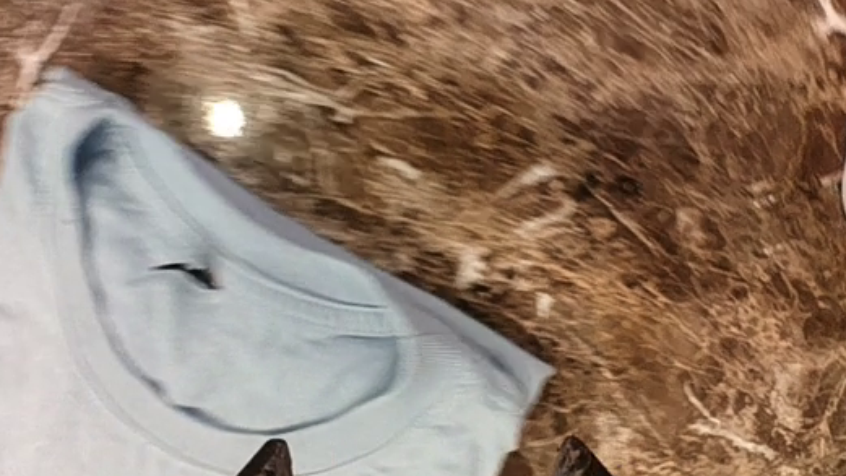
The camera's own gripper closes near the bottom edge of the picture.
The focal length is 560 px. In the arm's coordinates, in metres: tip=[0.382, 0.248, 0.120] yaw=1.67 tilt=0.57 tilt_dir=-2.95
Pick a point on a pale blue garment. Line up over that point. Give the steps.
Pale blue garment: at (101, 385)
Where the gripper would land: (439, 369)
Error right in the picture ≈ -0.136 m
Error up in the picture ≈ -0.018 m
Picture right, in the arm's axes = (cos(yaw), sin(yaw)) = (cos(1.67), sin(1.67)) = (-0.099, 0.995)
Picture up, in the arm's axes = (-sin(yaw), cos(yaw)) = (-0.995, -0.099)
Move = error right × picture right + error up × picture up = -0.136 × (-0.099, 0.995) + (-0.018) × (-0.995, -0.099) = (0.031, -0.134) m
Goal = tip + move = (0.382, 0.248) + (0.031, -0.134) = (0.413, 0.114) m
Distance to move = √(0.031² + (-0.134)²) = 0.138 m
Already lined up (within 0.02 m)? 0.138 ≥ 0.02, so no
